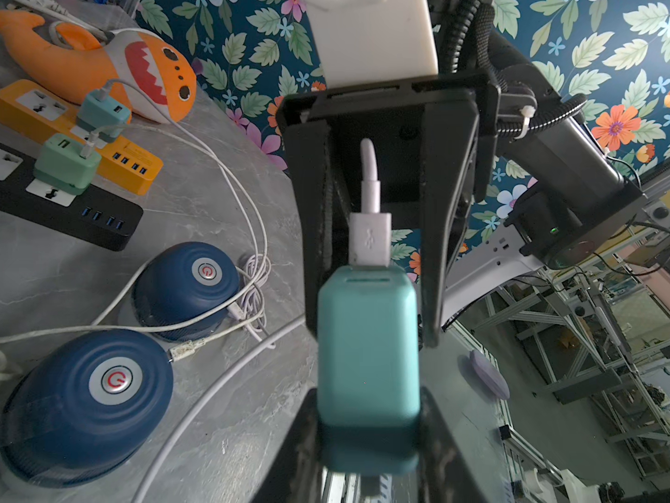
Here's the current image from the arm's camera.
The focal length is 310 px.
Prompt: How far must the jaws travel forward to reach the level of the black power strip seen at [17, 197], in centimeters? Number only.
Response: 22

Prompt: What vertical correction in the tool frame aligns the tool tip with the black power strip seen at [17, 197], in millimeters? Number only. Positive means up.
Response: -23

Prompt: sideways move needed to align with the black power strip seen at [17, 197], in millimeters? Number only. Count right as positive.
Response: -346

